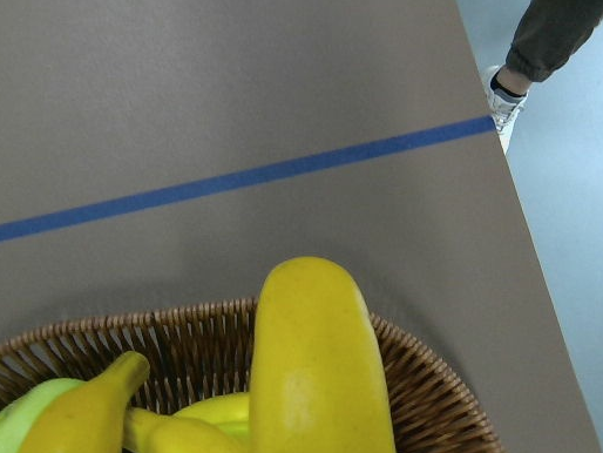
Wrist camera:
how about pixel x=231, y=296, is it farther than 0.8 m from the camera no
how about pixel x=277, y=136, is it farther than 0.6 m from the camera no
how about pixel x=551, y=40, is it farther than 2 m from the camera no
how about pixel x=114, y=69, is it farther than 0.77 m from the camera no
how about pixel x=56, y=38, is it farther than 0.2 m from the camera yes
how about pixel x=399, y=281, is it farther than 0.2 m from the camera yes
